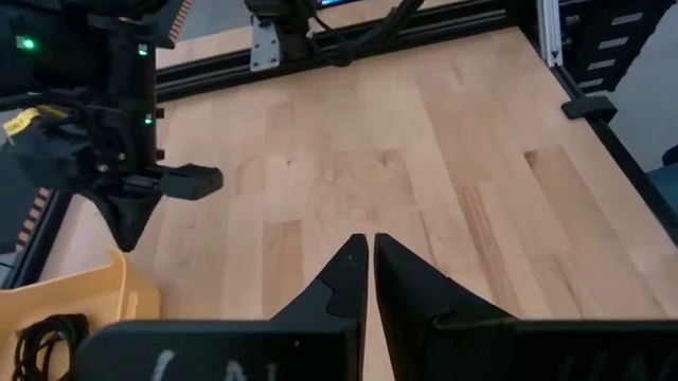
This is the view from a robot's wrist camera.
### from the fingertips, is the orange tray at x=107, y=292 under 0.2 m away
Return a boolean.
false

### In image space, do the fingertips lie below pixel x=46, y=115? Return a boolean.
true

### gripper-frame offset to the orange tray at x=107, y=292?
0.280 m left, then 0.185 m down, then 0.230 m forward

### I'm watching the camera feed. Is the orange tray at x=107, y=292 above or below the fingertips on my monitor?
below

